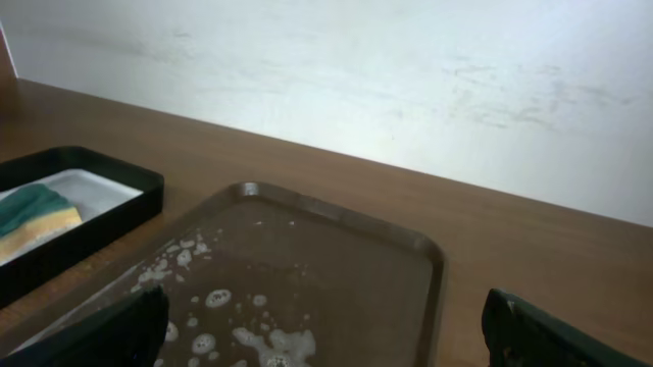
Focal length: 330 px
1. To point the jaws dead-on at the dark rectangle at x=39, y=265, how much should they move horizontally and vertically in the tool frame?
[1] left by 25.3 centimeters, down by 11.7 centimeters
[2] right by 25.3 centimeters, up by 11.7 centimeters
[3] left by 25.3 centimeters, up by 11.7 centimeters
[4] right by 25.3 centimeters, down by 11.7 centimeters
1
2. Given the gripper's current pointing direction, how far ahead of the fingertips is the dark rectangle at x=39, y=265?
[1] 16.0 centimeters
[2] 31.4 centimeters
1
